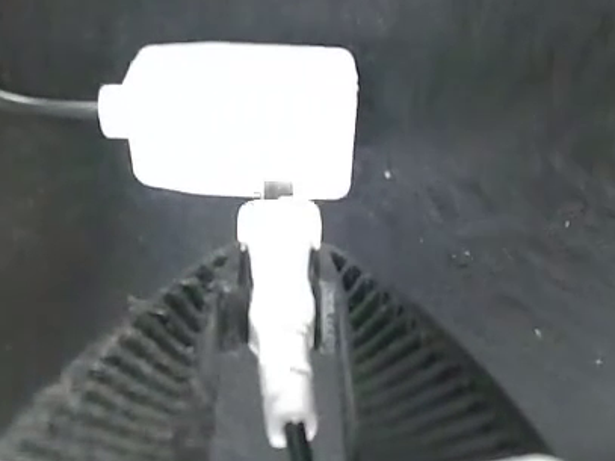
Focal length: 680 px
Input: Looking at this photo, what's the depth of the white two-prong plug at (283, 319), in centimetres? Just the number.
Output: 12.3
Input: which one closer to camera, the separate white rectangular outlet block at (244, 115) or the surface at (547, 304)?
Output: separate white rectangular outlet block at (244, 115)
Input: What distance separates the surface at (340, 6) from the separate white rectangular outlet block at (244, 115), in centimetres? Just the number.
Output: 3.2
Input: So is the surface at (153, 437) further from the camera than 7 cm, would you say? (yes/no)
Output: yes
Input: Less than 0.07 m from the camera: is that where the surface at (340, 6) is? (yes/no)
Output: no
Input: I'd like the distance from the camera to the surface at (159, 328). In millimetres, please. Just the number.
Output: 107
